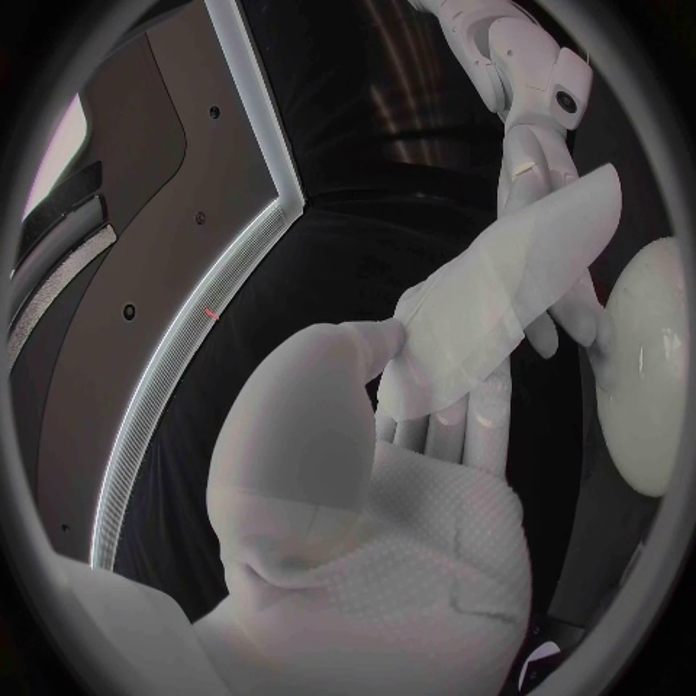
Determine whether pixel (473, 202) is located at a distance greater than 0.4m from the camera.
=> Yep
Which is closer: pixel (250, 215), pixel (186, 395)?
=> Pixel (186, 395)
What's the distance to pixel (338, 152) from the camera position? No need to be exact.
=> 1.05m
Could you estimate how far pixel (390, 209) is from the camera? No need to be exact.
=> 1.09m
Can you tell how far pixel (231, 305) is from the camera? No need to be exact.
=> 1.12m
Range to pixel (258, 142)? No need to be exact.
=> 0.97m
